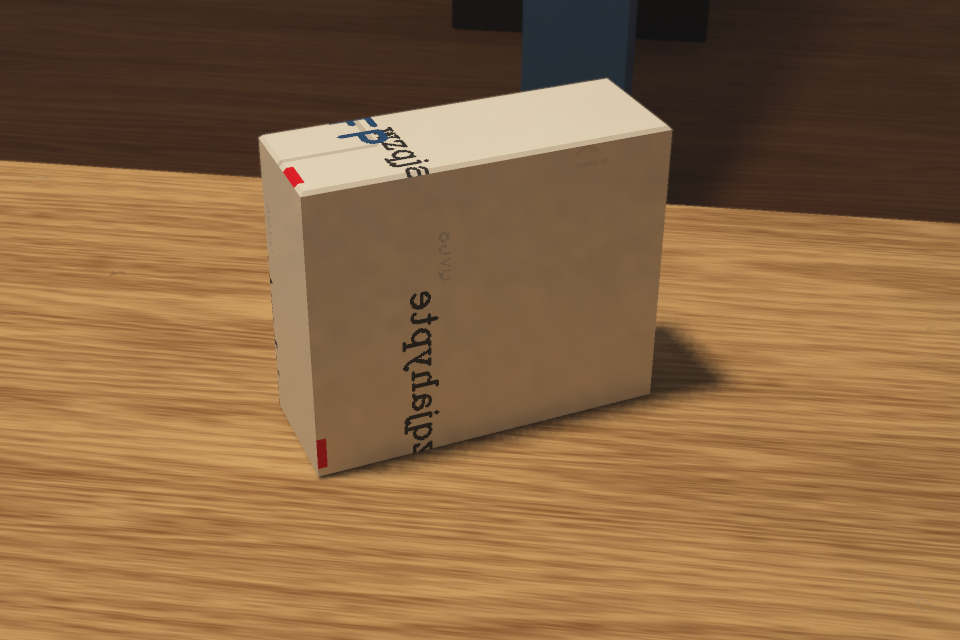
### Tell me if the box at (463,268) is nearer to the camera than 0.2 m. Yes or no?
no

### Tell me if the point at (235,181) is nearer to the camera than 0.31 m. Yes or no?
no

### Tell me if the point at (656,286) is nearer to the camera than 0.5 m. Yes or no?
yes

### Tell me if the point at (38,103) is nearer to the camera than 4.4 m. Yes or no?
yes

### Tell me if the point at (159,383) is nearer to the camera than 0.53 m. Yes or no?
yes

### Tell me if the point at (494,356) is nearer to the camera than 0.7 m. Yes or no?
yes

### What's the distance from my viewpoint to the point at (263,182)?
~0.311 m

